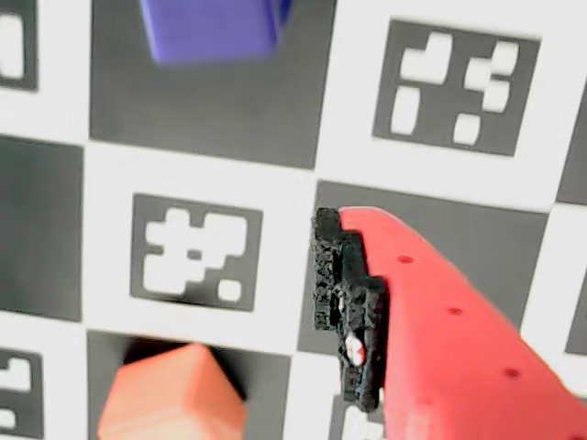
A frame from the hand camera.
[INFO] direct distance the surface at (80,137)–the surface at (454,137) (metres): 0.120
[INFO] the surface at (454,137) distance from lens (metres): 0.184
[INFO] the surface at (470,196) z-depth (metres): 0.191
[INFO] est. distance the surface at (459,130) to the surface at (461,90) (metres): 0.012
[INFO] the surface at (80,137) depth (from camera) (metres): 0.193
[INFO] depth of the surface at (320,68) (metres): 0.179
